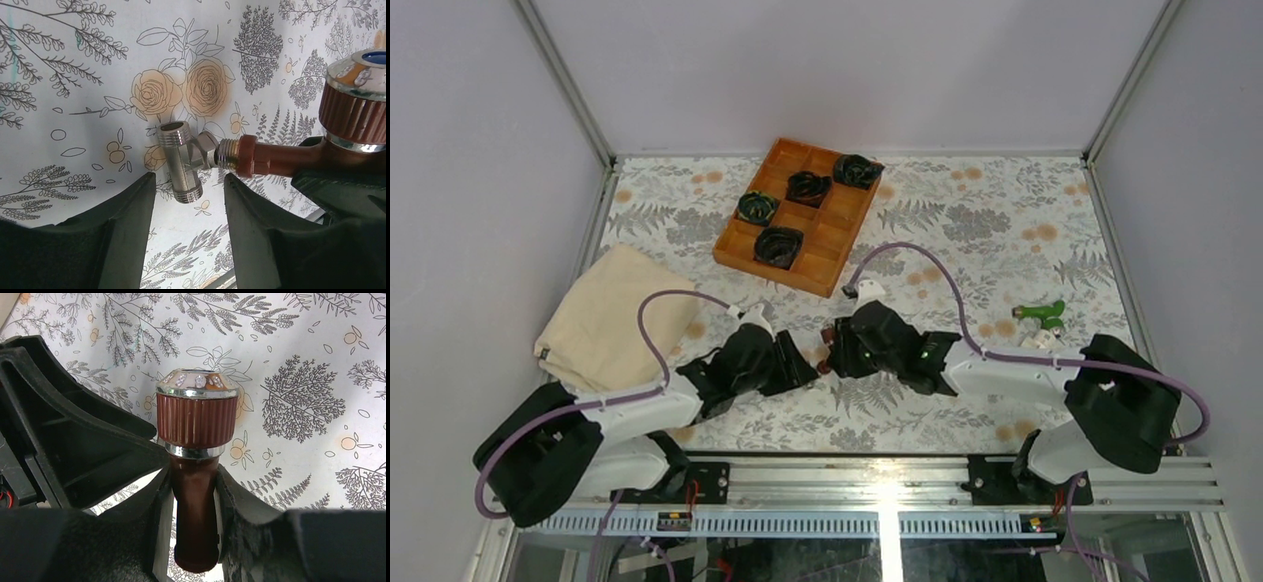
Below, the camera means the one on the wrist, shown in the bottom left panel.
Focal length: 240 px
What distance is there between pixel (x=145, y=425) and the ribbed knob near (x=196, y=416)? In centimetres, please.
Roughly 13.1 cm
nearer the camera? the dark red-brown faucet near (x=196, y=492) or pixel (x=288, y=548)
Pixel (x=288, y=548)
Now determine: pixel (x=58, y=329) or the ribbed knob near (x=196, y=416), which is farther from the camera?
Pixel (x=58, y=329)
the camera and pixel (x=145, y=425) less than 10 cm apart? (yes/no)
No
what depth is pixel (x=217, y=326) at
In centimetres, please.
Roughly 19.4 cm
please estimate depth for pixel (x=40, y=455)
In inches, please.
Roughly 5.0 in
